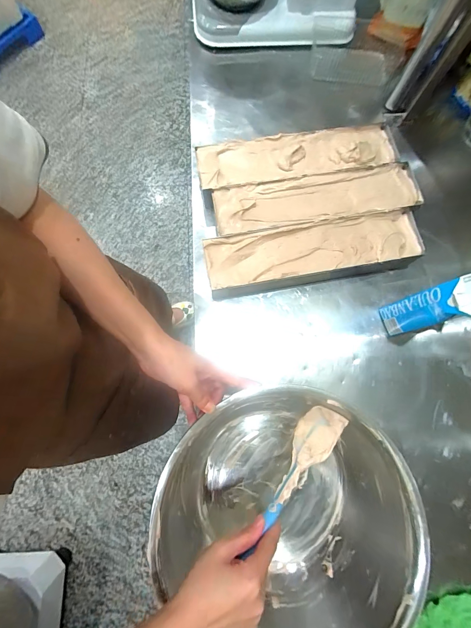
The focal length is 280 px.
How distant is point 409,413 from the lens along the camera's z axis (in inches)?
20.89

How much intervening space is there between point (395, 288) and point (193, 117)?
1.956 feet

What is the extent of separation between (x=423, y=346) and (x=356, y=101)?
0.62 metres

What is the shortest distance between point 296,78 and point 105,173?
1233 mm

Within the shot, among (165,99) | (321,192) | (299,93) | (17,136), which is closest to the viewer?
(17,136)

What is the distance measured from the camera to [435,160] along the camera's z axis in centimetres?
77.1

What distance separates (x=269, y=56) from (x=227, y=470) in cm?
96.4

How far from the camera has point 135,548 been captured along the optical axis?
1136mm

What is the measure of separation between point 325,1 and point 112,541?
189.3cm

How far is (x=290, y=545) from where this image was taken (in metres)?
0.46

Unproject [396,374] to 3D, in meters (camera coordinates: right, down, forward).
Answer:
(0.315, 0.116, 0.548)

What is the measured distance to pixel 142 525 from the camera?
1.15m

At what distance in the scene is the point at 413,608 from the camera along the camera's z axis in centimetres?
33.3

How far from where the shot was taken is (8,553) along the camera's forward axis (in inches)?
41.83

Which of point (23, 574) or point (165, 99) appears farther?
point (165, 99)

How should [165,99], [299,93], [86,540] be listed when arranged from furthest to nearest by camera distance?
1. [165,99]
2. [86,540]
3. [299,93]

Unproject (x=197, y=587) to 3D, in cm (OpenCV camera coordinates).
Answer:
(-3.8, 27.6, 28.5)

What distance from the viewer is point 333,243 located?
0.52 m

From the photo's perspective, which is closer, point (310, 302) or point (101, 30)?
point (310, 302)

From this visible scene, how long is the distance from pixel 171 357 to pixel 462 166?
2.936 feet

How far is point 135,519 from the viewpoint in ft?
3.78

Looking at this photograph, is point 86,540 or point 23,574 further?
point 86,540

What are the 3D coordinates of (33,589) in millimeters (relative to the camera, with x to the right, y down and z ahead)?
(-648, 882, 897)
